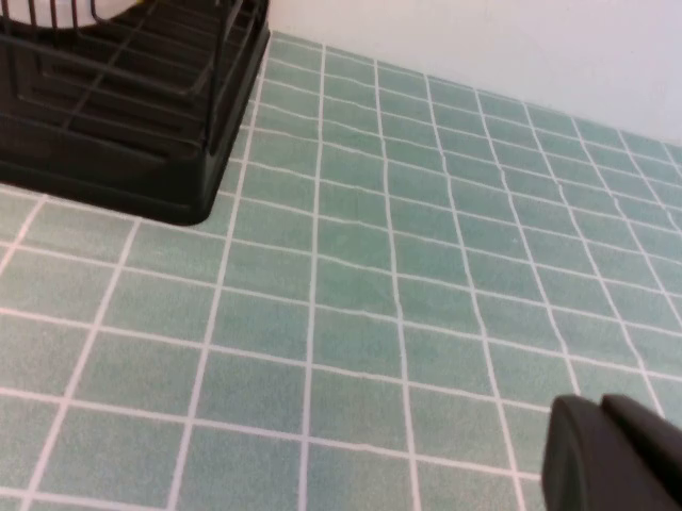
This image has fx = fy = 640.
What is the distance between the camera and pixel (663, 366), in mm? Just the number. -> 365
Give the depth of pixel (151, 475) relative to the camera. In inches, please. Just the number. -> 9.3
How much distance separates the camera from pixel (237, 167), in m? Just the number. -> 0.381
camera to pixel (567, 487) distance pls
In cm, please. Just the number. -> 9.7
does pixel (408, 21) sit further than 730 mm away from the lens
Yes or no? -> no
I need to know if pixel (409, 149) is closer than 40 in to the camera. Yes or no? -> yes
